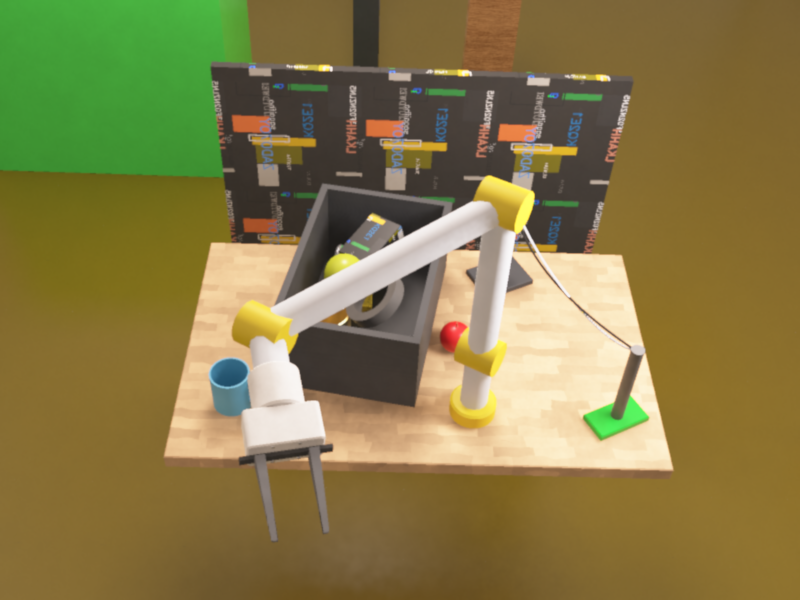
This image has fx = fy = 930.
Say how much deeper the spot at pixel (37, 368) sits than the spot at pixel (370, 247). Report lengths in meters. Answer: About 0.91 metres
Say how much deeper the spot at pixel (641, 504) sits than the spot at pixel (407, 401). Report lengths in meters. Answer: About 0.76 metres
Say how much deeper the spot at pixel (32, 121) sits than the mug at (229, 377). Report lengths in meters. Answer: About 1.49 metres
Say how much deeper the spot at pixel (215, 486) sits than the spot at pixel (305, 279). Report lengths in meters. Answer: About 0.66 metres
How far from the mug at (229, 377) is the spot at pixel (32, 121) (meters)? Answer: About 1.91 metres
